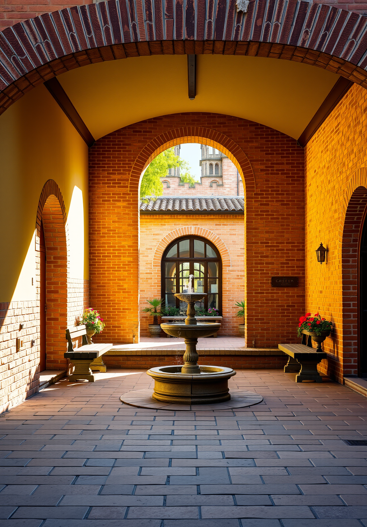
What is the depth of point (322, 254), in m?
8.047
